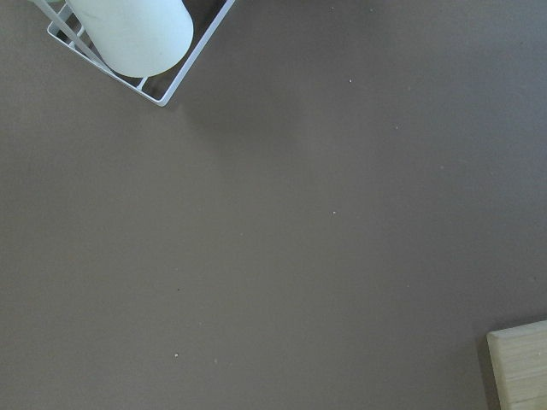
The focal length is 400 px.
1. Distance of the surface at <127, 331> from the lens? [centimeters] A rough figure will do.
39 centimeters
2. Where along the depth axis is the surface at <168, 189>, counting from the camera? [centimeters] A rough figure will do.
40 centimeters
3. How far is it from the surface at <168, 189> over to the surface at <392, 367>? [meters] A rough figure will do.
0.28 meters
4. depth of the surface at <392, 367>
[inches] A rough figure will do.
15 inches
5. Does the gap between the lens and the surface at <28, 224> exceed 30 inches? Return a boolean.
false
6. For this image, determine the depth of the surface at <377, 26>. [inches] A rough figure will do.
16 inches
